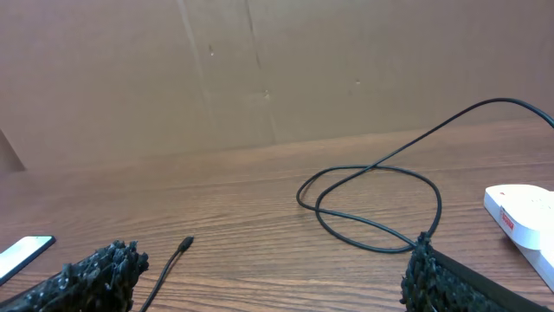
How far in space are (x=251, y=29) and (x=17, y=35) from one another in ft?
1.939

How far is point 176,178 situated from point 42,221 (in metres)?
0.265

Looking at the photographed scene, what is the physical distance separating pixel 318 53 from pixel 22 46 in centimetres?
72.5

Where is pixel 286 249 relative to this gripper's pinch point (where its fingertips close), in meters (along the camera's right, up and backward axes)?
(0.016, -0.082, -0.253)

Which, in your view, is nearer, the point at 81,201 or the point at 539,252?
the point at 539,252

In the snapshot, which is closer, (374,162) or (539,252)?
(539,252)

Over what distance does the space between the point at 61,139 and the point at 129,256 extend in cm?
90.4

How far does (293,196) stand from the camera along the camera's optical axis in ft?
1.465

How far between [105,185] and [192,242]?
1.201 feet

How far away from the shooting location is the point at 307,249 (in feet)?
1.118

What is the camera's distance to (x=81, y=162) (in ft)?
2.672

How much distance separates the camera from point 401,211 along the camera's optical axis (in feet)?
1.195

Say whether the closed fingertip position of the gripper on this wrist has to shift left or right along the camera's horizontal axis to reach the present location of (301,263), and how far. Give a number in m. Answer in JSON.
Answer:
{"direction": "right", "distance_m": 0.031}

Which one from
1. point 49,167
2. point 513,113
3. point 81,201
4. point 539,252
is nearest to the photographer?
point 539,252

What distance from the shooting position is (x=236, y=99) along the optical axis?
24.71 inches

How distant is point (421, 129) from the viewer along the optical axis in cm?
56.1

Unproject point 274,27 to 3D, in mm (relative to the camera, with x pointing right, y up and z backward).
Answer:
(1, 248, -546)

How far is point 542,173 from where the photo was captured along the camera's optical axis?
373mm

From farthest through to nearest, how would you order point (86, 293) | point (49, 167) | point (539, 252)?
point (49, 167) → point (539, 252) → point (86, 293)

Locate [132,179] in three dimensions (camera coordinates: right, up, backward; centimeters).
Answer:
(-32.4, -5.7, -64.1)

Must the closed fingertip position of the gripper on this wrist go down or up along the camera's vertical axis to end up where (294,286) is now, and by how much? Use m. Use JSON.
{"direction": "down", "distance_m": 0.104}

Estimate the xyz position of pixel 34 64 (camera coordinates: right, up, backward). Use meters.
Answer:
(-0.607, 0.228, -0.703)

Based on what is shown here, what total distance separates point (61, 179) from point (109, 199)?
276 millimetres

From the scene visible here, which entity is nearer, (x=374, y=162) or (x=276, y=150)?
(x=374, y=162)

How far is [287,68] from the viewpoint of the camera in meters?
0.575

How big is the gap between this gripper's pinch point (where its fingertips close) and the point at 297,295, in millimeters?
222

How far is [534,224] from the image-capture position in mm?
248
